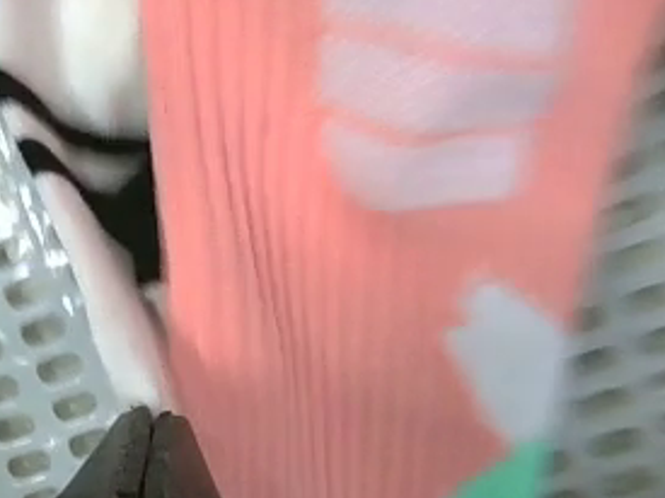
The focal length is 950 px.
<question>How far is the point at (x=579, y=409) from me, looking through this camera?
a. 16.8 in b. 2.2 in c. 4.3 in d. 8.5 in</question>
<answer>d</answer>
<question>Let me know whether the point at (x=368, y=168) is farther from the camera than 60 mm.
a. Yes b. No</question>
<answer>a</answer>
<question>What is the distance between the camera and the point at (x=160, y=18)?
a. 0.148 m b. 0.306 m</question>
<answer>a</answer>
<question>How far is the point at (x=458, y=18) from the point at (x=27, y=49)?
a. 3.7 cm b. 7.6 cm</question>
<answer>b</answer>
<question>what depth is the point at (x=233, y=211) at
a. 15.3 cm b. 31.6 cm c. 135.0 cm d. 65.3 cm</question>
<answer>a</answer>
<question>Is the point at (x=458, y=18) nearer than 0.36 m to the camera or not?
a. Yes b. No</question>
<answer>a</answer>
